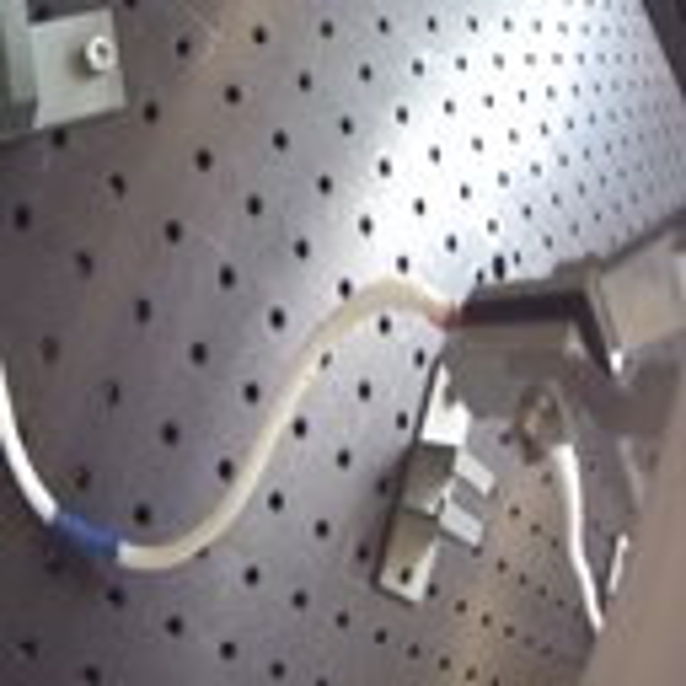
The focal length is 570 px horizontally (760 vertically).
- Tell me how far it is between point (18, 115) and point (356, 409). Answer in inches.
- 6.3 in
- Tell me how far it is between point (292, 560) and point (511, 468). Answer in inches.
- 5.6 in
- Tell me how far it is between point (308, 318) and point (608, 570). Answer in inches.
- 11.5 in
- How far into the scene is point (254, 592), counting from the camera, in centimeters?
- 21.5 cm
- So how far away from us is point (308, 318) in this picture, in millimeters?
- 230 mm
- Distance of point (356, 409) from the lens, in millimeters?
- 244 mm
